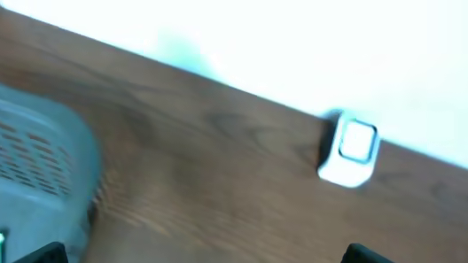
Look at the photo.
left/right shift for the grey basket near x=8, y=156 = 240 mm to the left
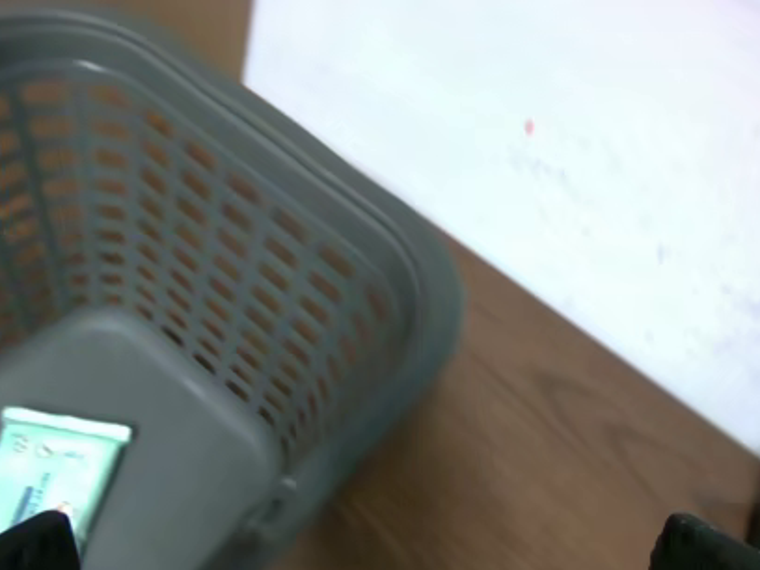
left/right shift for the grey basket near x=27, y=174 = 211 mm to the left
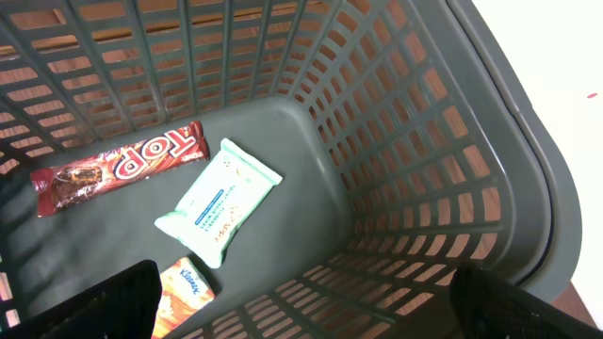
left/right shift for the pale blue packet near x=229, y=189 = 86 mm to the left
